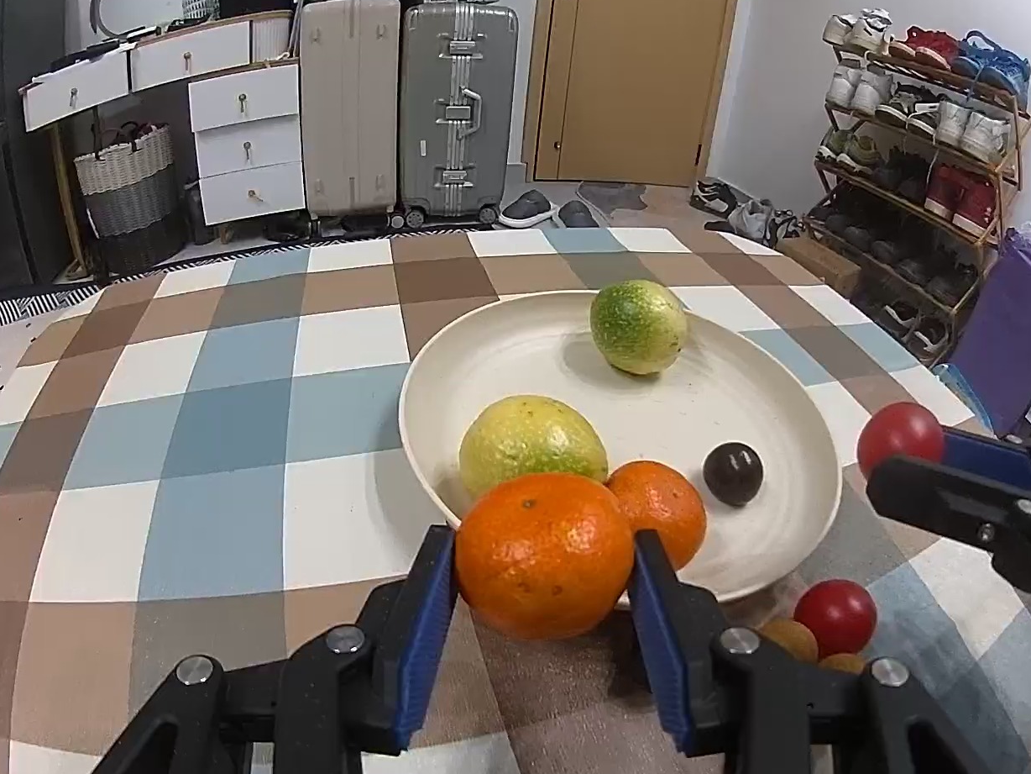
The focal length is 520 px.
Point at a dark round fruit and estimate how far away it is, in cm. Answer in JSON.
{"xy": [734, 474], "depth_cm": 20.1}
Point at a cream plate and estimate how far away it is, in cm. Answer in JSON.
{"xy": [541, 339], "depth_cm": 28.7}
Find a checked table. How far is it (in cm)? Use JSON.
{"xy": [138, 470], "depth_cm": 19.0}
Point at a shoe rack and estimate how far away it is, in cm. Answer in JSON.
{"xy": [918, 159], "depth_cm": 111.5}
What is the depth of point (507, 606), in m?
0.101
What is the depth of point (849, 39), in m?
1.083
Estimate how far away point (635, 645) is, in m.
0.163
